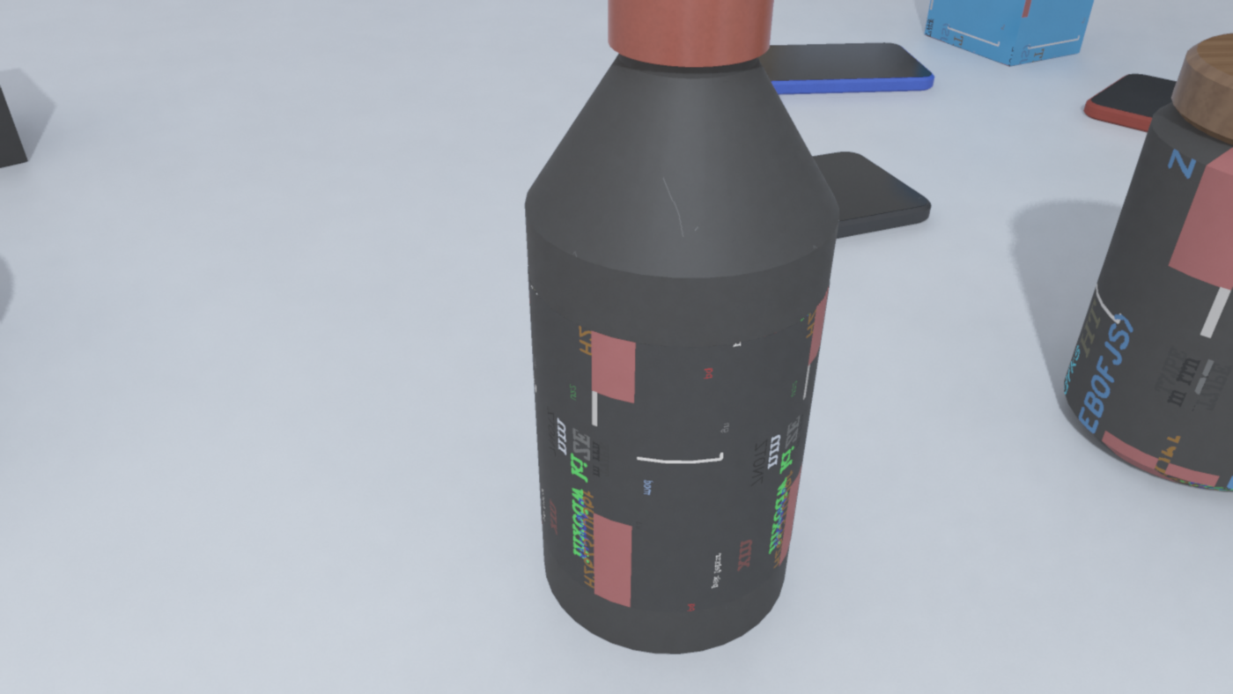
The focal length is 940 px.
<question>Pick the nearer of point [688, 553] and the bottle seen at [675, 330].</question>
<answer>The bottle seen at [675, 330]</answer>
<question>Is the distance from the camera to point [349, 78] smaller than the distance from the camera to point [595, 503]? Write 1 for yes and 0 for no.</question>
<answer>0</answer>
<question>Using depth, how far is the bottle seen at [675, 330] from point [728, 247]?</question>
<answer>18 millimetres</answer>
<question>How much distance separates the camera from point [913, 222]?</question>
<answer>410 millimetres</answer>
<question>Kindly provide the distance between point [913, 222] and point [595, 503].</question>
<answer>260 millimetres</answer>
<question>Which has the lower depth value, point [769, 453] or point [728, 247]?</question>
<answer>Point [728, 247]</answer>
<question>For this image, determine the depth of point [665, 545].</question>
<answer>204 millimetres</answer>
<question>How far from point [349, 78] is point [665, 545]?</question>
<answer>452 millimetres</answer>
